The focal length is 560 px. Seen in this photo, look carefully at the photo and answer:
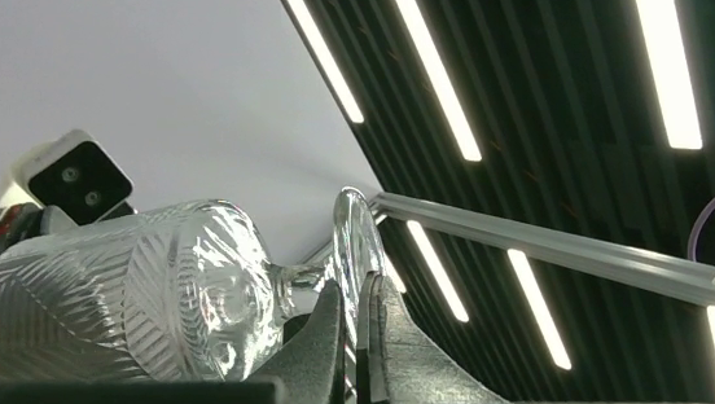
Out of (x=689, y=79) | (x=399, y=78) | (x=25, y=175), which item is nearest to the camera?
(x=25, y=175)

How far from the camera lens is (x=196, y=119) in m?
0.835

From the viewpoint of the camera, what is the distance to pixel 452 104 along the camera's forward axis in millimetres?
2499

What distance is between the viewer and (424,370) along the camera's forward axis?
82 millimetres

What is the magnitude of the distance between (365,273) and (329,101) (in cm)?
82.7

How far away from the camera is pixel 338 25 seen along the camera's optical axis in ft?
9.478

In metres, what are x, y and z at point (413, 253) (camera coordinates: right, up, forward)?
(0.382, -0.348, 3.788)

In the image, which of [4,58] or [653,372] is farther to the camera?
[653,372]

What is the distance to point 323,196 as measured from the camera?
970mm

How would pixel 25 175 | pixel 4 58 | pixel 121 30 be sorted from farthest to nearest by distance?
pixel 121 30 → pixel 4 58 → pixel 25 175

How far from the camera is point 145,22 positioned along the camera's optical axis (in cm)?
77.8

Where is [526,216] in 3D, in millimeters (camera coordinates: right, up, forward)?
(797, -71, 2629)

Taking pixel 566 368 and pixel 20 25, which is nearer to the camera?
pixel 20 25

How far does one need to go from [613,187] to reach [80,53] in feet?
6.276

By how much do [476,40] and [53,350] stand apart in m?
2.210

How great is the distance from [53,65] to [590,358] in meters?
3.003

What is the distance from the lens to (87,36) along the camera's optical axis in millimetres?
744

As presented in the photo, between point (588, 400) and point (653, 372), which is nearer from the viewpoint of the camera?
point (653, 372)

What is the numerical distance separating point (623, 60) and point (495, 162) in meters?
0.855

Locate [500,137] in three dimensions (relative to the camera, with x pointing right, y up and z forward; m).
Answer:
(0.622, 0.277, 2.433)

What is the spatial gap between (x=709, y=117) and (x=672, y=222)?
49.8 centimetres

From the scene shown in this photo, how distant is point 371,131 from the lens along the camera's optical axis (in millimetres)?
3283

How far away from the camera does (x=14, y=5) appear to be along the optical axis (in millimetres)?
697
